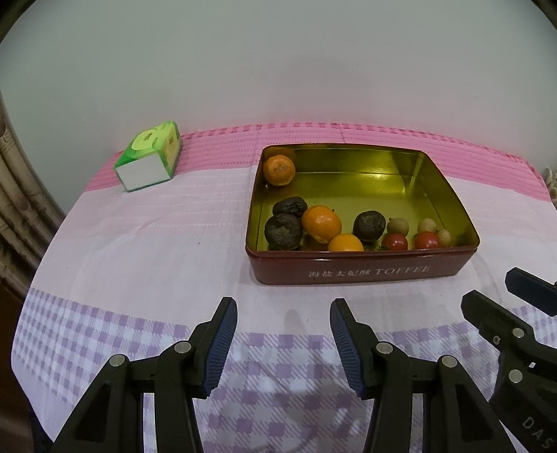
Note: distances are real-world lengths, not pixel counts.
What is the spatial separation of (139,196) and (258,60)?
33.1cm

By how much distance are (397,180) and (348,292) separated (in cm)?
20.3

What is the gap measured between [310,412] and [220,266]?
0.17 metres

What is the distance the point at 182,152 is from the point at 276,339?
1.302 feet

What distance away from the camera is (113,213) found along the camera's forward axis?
321 mm

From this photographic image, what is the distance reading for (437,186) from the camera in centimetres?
25.4

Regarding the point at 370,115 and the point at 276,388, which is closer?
the point at 276,388

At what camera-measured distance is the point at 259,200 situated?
26.4 centimetres

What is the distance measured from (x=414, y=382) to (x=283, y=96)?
0.48m

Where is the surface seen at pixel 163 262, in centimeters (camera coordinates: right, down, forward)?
(-13.5, 4.1, 24.7)

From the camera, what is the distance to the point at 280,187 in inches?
12.32

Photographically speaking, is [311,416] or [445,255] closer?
[311,416]

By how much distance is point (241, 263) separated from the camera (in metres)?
0.24

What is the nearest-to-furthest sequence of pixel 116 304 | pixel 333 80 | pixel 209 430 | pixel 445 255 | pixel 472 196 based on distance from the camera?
1. pixel 209 430
2. pixel 445 255
3. pixel 116 304
4. pixel 472 196
5. pixel 333 80

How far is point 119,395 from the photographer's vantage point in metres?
0.04

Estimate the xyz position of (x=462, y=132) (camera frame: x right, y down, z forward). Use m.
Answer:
(0.436, -0.236, 0.388)

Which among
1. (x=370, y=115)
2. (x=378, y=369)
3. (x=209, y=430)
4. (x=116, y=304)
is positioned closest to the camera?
(x=378, y=369)

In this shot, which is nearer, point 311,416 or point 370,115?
point 311,416

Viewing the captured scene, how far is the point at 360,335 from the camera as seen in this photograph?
0.275 ft

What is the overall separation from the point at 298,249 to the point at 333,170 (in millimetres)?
147

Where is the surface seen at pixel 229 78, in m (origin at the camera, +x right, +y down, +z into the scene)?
(-0.097, -0.298, 0.388)

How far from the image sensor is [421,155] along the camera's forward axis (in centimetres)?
27.8

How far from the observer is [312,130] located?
0.42 m
